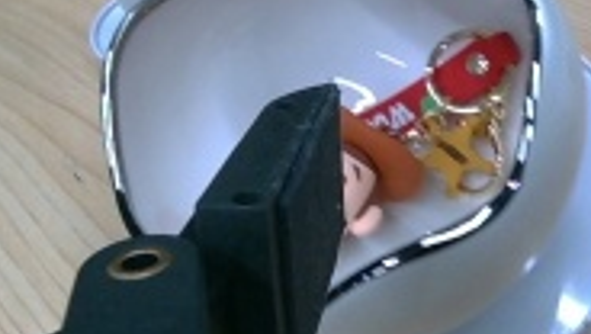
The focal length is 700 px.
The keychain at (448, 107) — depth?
227 mm
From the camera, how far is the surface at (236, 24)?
240 mm
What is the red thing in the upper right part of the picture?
It is a red strap with white lettering, attached to a keychain.
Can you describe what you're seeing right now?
I see a black gripper in front of a glossy white bowl with a shiny metallic rim, which holds a keychain with a cartoon figure in a brown hat, a red strap and a gold star-shaped charm.
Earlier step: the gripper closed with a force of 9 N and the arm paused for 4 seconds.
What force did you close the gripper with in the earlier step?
9 N
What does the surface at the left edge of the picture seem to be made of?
It seems to be made of light-coloured wood, or something with a wood-grain finish.
